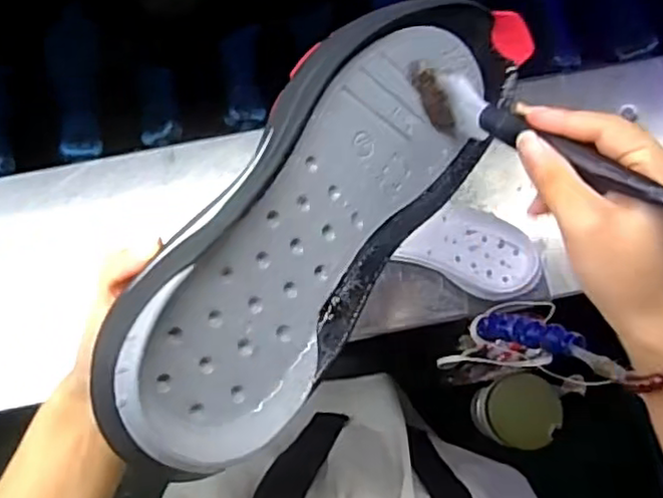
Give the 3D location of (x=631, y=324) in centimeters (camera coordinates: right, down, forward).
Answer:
(13.5, 3.4, 31.0)

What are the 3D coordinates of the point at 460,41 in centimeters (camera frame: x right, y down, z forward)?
(7.4, -11.9, 38.3)

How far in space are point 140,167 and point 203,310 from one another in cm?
38.2

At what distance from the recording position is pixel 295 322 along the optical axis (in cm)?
33.0

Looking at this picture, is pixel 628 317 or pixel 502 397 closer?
pixel 628 317

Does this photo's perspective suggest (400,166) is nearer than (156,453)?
No

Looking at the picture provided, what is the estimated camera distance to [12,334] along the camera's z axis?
60.7cm

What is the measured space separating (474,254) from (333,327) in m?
0.331

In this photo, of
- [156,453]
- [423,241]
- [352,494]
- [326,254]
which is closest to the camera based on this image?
[156,453]

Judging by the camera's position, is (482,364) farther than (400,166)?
Yes

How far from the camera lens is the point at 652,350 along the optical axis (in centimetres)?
30.8

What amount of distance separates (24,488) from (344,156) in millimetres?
223

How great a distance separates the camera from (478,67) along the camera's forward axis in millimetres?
390

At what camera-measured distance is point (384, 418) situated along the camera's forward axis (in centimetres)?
61.5

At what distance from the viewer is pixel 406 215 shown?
1.228ft

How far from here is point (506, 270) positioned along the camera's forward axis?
63.0 cm

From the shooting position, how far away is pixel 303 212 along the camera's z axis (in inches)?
13.00

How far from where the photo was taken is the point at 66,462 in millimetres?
323

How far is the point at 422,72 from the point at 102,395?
23.0 cm

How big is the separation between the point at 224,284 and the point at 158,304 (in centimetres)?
4.0

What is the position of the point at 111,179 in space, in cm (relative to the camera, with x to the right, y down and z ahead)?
(-21.3, -6.8, 64.0)

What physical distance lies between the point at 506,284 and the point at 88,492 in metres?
0.419

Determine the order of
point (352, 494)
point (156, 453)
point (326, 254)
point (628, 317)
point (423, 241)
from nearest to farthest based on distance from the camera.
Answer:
point (156, 453) < point (628, 317) < point (326, 254) < point (352, 494) < point (423, 241)
